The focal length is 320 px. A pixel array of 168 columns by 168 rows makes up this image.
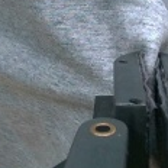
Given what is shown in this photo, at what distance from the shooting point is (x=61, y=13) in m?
0.155

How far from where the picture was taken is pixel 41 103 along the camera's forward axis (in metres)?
0.173

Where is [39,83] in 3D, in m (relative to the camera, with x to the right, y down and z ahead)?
(-0.022, -0.001, 0.166)

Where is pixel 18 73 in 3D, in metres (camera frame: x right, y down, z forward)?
(-0.035, -0.006, 0.174)

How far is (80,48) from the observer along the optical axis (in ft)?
0.476

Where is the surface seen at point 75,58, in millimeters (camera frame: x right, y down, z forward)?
(-3, -12, 147)

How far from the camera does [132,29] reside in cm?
12.8

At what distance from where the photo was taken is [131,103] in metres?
0.081

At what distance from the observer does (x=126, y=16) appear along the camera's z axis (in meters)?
0.133

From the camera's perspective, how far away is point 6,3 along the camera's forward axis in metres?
0.176

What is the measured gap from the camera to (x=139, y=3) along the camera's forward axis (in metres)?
0.132

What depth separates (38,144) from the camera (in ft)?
0.599
